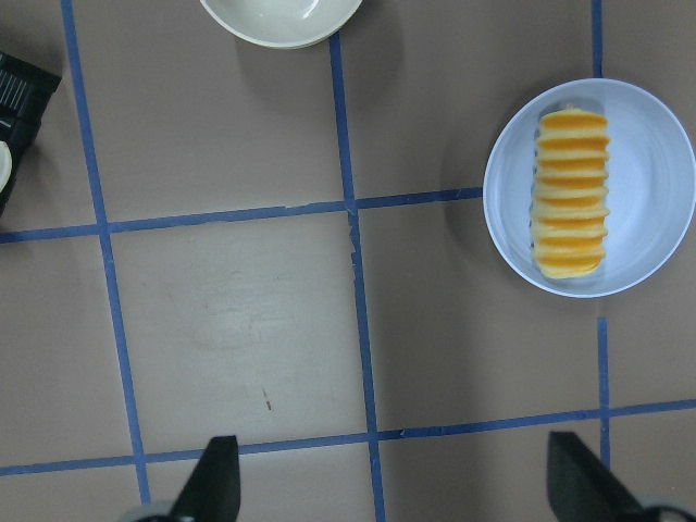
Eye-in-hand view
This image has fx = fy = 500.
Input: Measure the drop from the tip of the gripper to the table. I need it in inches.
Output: approximately 13.4 inches
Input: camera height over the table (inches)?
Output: approximately 19.3 inches
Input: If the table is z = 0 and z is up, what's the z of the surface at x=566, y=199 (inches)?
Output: approximately 1.7 inches
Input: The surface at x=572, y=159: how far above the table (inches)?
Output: approximately 1.8 inches
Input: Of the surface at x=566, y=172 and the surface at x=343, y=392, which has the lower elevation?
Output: the surface at x=343, y=392
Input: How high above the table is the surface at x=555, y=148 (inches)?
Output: approximately 1.3 inches
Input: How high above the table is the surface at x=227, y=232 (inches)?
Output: approximately 0.0 inches
